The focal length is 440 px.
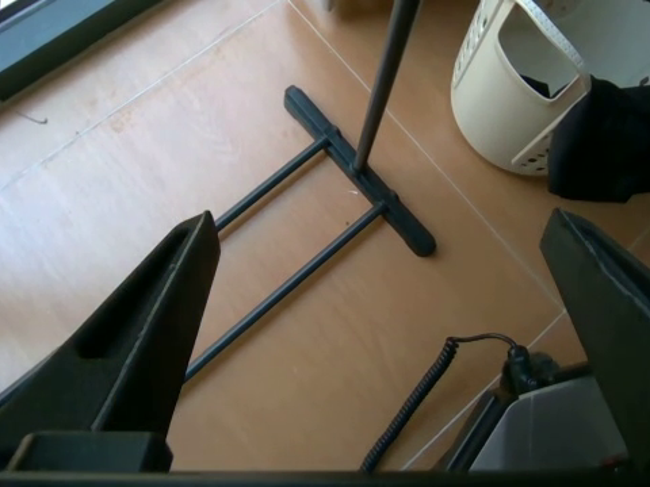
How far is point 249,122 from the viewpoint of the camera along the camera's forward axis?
2.801 ft

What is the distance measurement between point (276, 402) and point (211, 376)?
120mm

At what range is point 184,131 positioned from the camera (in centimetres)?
84.9

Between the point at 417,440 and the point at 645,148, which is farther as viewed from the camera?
the point at 417,440

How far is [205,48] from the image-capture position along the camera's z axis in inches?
34.66

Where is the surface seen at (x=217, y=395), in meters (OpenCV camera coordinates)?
(-0.184, 0.261, 0.765)

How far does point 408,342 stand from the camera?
784mm

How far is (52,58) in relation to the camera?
853 millimetres

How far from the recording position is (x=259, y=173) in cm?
83.6

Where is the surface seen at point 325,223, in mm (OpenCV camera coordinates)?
(2, -37, 821)

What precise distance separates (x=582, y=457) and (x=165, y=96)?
35.38 inches

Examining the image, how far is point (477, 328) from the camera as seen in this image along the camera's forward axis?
0.789m

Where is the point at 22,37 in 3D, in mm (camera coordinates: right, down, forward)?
(-554, -380, 834)

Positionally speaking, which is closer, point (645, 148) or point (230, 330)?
point (645, 148)

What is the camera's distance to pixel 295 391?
0.768 metres

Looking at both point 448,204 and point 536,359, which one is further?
point 448,204

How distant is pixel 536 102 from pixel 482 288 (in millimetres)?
356

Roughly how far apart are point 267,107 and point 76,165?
1.207 feet

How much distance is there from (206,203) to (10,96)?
1.401 ft

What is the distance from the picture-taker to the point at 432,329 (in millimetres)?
789

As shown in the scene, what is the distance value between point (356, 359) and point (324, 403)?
0.310 feet
